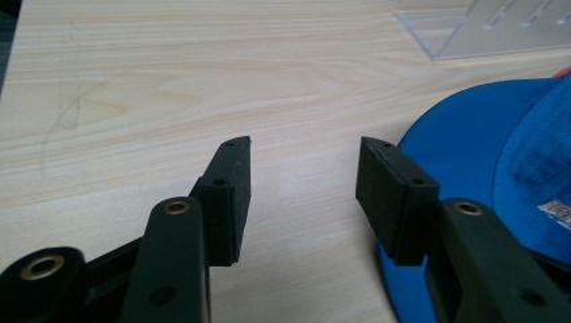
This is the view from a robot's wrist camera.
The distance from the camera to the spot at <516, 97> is 6 in.
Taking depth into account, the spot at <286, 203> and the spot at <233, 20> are 6 in apart.
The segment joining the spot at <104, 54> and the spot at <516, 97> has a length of 9 in.
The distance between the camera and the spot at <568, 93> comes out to 6 in.
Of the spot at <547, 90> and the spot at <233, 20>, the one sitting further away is the spot at <233, 20>.
